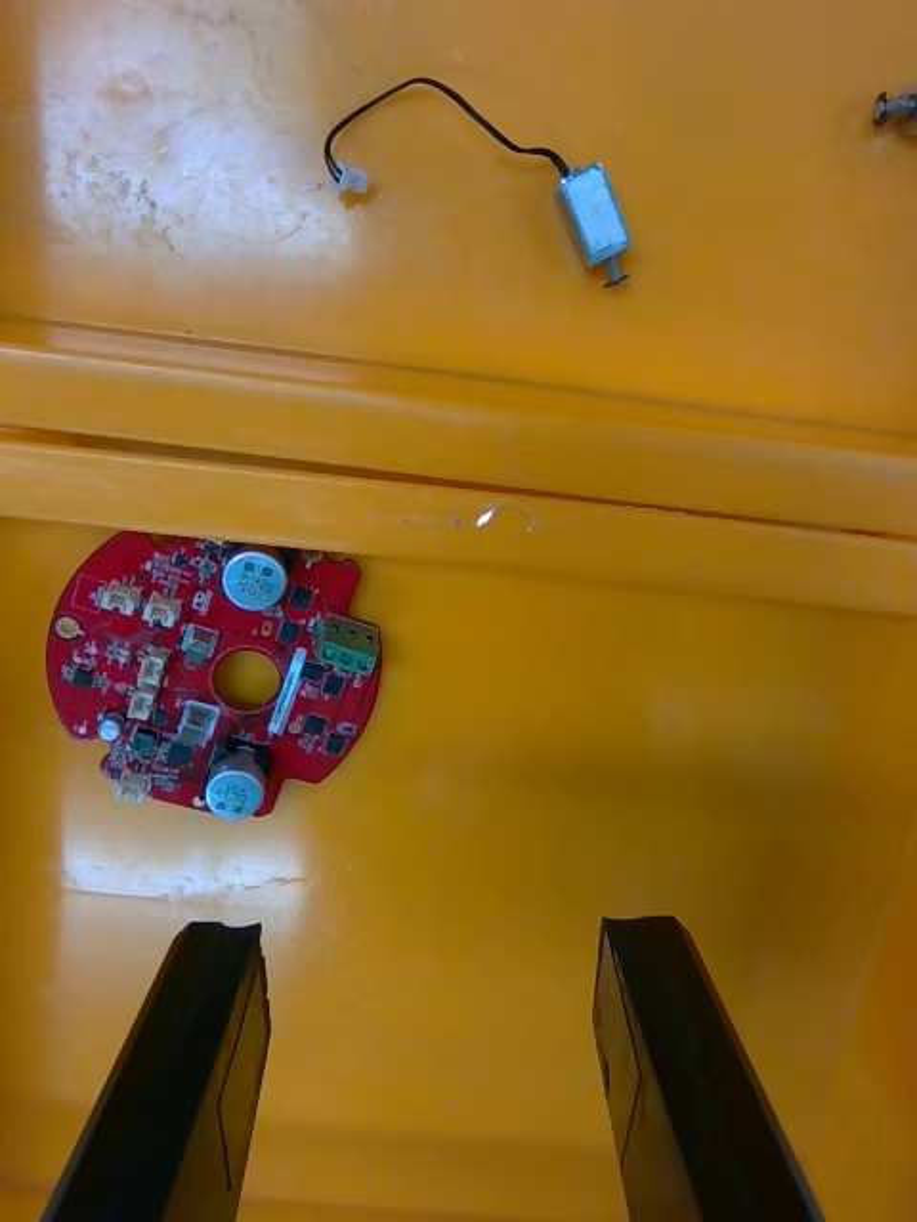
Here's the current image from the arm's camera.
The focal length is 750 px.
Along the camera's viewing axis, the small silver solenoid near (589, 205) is 0.179 m out.
